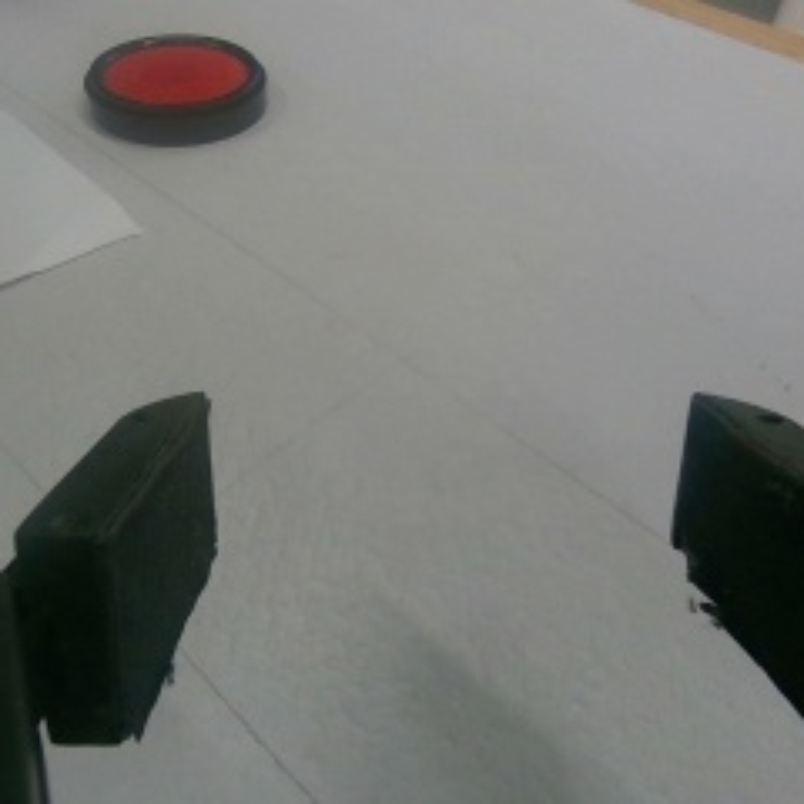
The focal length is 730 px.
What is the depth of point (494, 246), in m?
0.237
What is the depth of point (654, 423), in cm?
18.9
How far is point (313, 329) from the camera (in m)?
0.205
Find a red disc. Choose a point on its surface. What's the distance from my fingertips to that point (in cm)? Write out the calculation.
Where the fingertips would meet: pixel (438, 443), depth ≈ 11.2 cm
Red disc: pixel (185, 75), depth ≈ 28.1 cm
Ahead = object depth - fingertip depth = 28.1 - 11.2 = 16.9 cm
Right of the fingertips ≈ -8.4 cm
Down from the fingertips ≈ -13.3 cm
Distance = sqrt(ahead^2 + right^2 + down^2) = sqrt(16.9^2 + (-8.4)^2 + (-13.3)^2) = 23.1 cm
